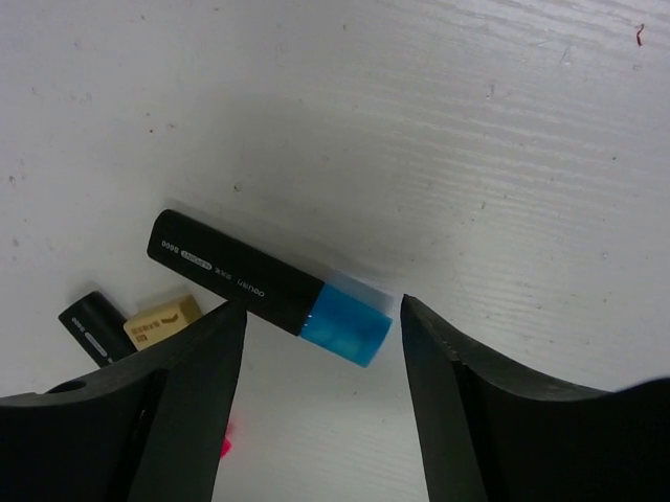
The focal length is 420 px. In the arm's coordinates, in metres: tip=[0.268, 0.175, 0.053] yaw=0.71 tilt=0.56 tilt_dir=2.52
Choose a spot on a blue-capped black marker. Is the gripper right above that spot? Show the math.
Blue-capped black marker: pixel (308, 307)
Going straight down, the gripper lands at: (331, 285)
Error right in the image: about -0.009 m
Error up in the image: about -0.008 m
Image right, in the arm's axes = (cos(yaw), sin(yaw)) = (cos(0.71), sin(0.71)) = (0.758, 0.652)
Image up, in the arm's axes = (-sin(yaw), cos(yaw)) = (-0.652, 0.758)
Move = error right * image right + error up * image up = -0.009 * (0.758, 0.652) + (-0.008) * (-0.652, 0.758) = (-0.002, -0.012) m
Goal = tip + move = (0.268, 0.175) + (-0.002, -0.012) = (0.266, 0.163) m
Length of the move = sqrt((-0.002)^2 + (-0.012)^2) = 0.012 m
Lined up (within 0.02 m)? 0.012 < 0.02, so yes
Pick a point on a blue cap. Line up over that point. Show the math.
Blue cap: pixel (342, 324)
Going straight down, the gripper lands at: (331, 285)
Error right in the image: about 0.005 m
Error up in the image: about -0.015 m
Image right, in the arm's axes = (cos(yaw), sin(yaw)) = (cos(0.71), sin(0.71)) = (0.758, 0.652)
Image up, in the arm's axes = (-sin(yaw), cos(yaw)) = (-0.652, 0.758)
Move = error right * image right + error up * image up = 0.005 * (0.758, 0.652) + (-0.015) * (-0.652, 0.758) = (0.014, -0.008) m
Goal = tip + move = (0.268, 0.175) + (0.014, -0.008) = (0.282, 0.167) m
Length of the move = sqrt(0.014^2 + (-0.008)^2) = 0.016 m
Lined up to begin with (within 0.02 m)? 0.016 < 0.02, so yes
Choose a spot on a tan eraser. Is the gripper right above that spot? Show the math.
Tan eraser: pixel (154, 324)
Going straight down, the gripper lands at: (331, 285)
Error right in the image: about -0.081 m
Error up in the image: about -0.022 m
Image right, in the arm's axes = (cos(yaw), sin(yaw)) = (cos(0.71), sin(0.71)) = (0.758, 0.652)
Image up, in the arm's axes = (-sin(yaw), cos(yaw)) = (-0.652, 0.758)
Move = error right * image right + error up * image up = -0.081 * (0.758, 0.652) + (-0.022) * (-0.652, 0.758) = (-0.047, -0.069) m
Goal = tip + move = (0.268, 0.175) + (-0.047, -0.069) = (0.221, 0.106) m
Length of the move = sqrt((-0.047)^2 + (-0.069)^2) = 0.083 m
Lined up (within 0.02 m)? 0.083 >= 0.02, so no
